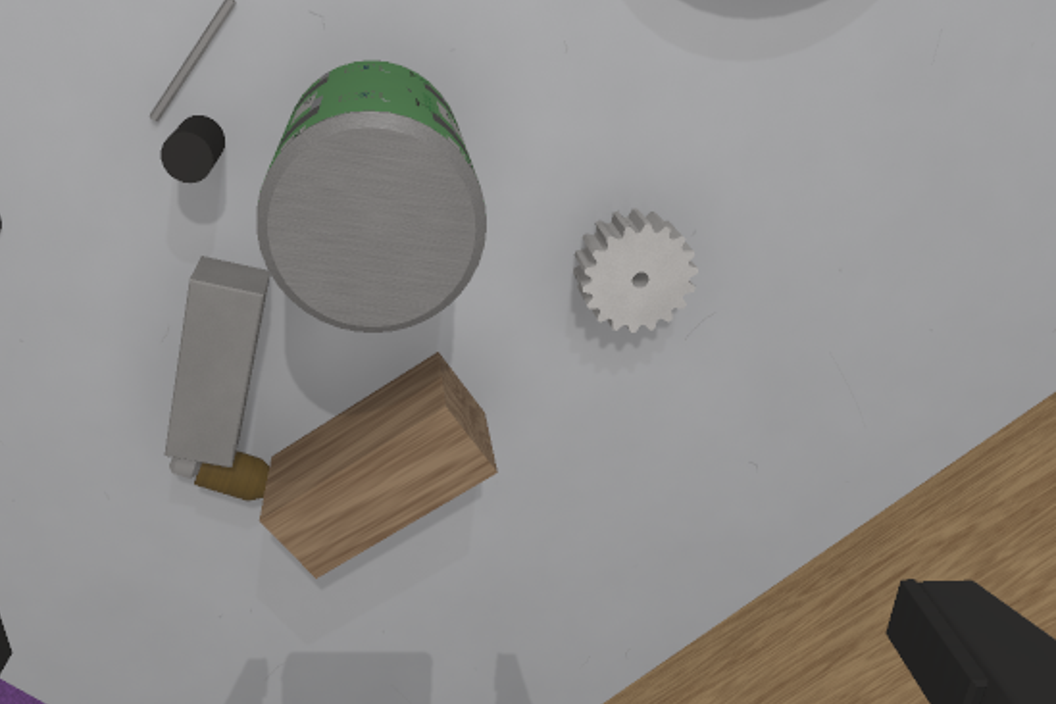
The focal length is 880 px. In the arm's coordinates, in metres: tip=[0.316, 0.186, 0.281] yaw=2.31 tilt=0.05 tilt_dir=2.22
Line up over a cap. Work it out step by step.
Cap: pixel (193, 149)
Spot straight below the gripper: (404, 180)
Offset right in the picture ≈ -0.080 m
Offset up in the picture ≈ -0.007 m (as if seen from straight overhead; perspective puts the point's pixel above the landing spot)
Picture right, in the arm's axes = (cos(yaw), sin(yaw)) = (cos(2.31), sin(2.31)) = (-0.674, 0.739)
Picture up, in the arm's axes = (-sin(yaw), cos(yaw)) = (-0.739, -0.674)
Move = offset right × picture right + offset up × picture up = -0.080 × (-0.674, 0.739) + (-0.007) × (-0.739, -0.674) = (0.059, -0.054) m
New position = tip + move = (0.316, 0.186) + (0.059, -0.054) = (0.375, 0.132) m
Distance to move = √(0.059² + (-0.054)²) = 0.080 m
Already lined up (within 0.02 m)? 0.080 ≥ 0.02, so no
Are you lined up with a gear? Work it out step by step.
Gear: pixel (635, 270)
Spot straight below the gripper: (404, 180)
Offset right in the picture ≈ 0.101 m
Offset up in the picture ≈ -0.068 m
Picture right, in the arm's axes = (cos(yaw), sin(yaw)) = (cos(2.31), sin(2.31)) = (-0.674, 0.739)
Picture up, in the arm's axes = (-sin(yaw), cos(yaw)) = (-0.739, -0.674)
Move = offset right × picture right + offset up × picture up = 0.101 × (-0.674, 0.739) + (-0.068) × (-0.739, -0.674) = (-0.018, 0.120) m
New position = tip + move = (0.316, 0.186) + (-0.018, 0.120) = (0.298, 0.306) m
Distance to move = √((-0.018)² + 0.120²) = 0.121 m
Lined up (within 0.02 m)? 0.121 ≥ 0.02, so no
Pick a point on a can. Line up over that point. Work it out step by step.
Can: pixel (372, 201)
Spot straight below the gripper: (404, 180)
Offset right in the picture ≈ -0.011 m
Offset up in the picture ≈ -0.006 m
Picture right, in the arm's axes = (cos(yaw), sin(yaw)) = (cos(2.31), sin(2.31)) = (-0.674, 0.739)
Picture up, in the arm's axes = (-sin(yaw), cos(yaw)) = (-0.739, -0.674)
Move = offset right × picture right + offset up × picture up = -0.011 × (-0.674, 0.739) + (-0.006) × (-0.739, -0.674) = (0.012, -0.004) m
New position = tip + move = (0.316, 0.186) + (0.012, -0.004) = (0.328, 0.182) m
Distance to move = √(0.012² + (-0.004)²) = 0.013 m
Already lined up (within 0.02 m)? 0.013 < 0.02, so yes
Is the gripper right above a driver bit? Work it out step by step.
Driver bit: pixel (193, 58)
Spot straight below the gripper: (404, 180)
Offset right in the picture ≈ -0.081 m
Offset up in the picture ≈ 0.022 m
Picture right, in the arm's axes = (cos(yaw), sin(yaw)) = (cos(2.31), sin(2.31)) = (-0.674, 0.739)
Picture up, in the arm's axes = (-sin(yaw), cos(yaw)) = (-0.739, -0.674)
Move = offset right × picture right + offset up × picture up = -0.081 × (-0.674, 0.739) + 0.022 × (-0.739, -0.674) = (0.038, -0.075) m
New position = tip + move = (0.316, 0.186) + (0.038, -0.075) = (0.354, 0.111) m
Distance to move = √(0.038² + (-0.075)²) = 0.084 m
Lined up (within 0.02 m)? 0.084 ≥ 0.02, so no
